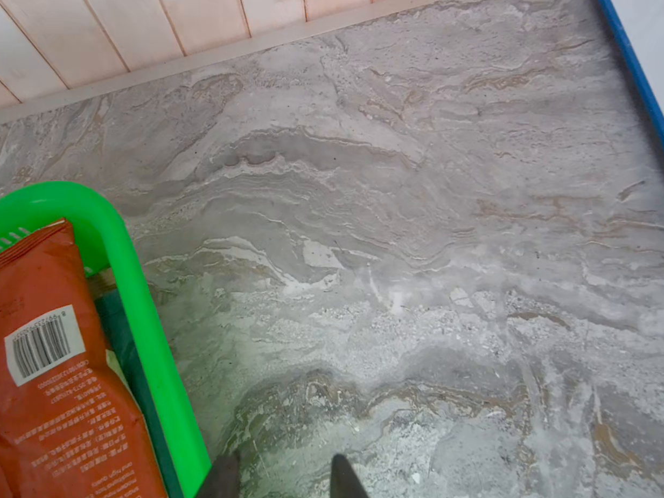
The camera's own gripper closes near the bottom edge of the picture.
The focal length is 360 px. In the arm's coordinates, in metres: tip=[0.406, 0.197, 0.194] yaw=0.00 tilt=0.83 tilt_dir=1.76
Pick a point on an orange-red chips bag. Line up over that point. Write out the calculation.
Orange-red chips bag: pixel (58, 418)
Spot straight below the gripper: (333, 431)
Gap right in the image ≈ -0.167 m
Gap up in the image ≈ 0.007 m
Image right, in the arm's axes = (cos(yaw), sin(yaw)) = (cos(0.00), sin(0.00)) = (1.000, 0.000)
Image up, in the arm's axes = (-sin(yaw), cos(yaw)) = (0.000, 1.000)
Move = gap right × image right + gap up × image up = -0.167 × (1.000, 0.000) + 0.007 × (0.000, 1.000) = (-0.167, 0.007) m
New position = tip + move = (0.406, 0.197) + (-0.167, 0.007) = (0.239, 0.204) m
Length of the move = √((-0.167)² + 0.007²) = 0.167 m
Lined up before the move (within 0.02 m)? 0.167 ≥ 0.02, so no
